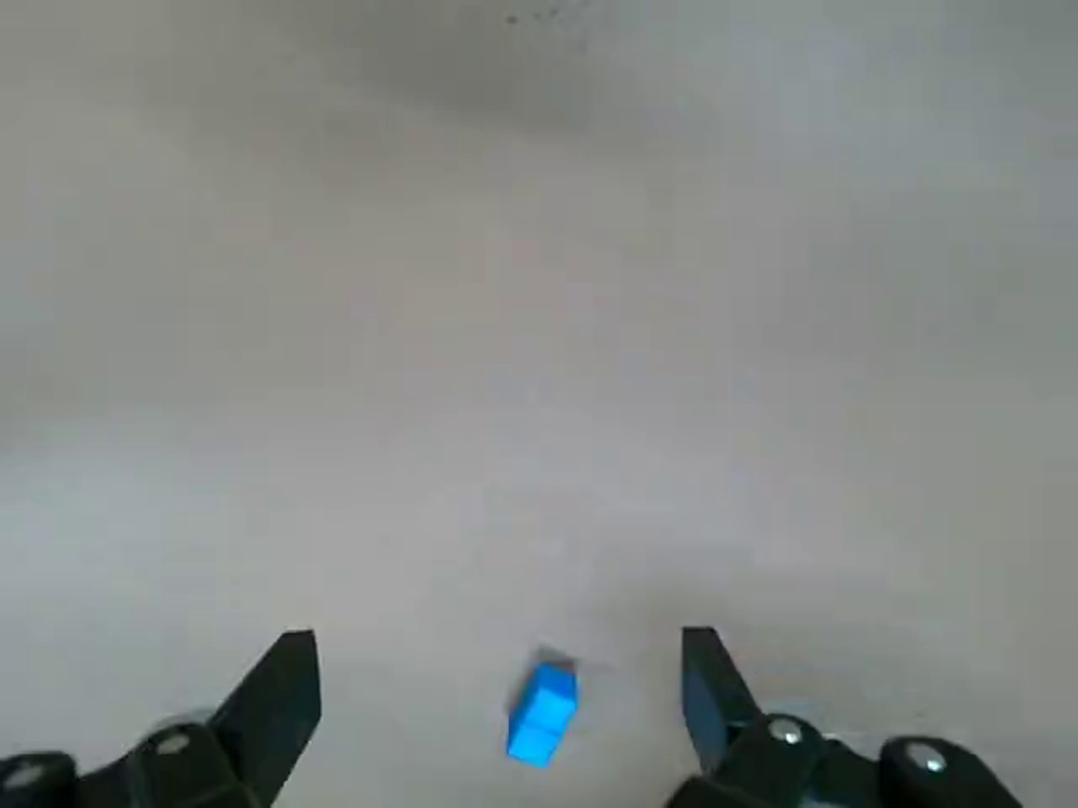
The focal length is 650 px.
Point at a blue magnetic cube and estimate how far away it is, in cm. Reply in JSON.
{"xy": [544, 711], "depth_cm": 29.7}
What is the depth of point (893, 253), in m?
0.267
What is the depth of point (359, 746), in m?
0.320
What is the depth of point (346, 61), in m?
0.249
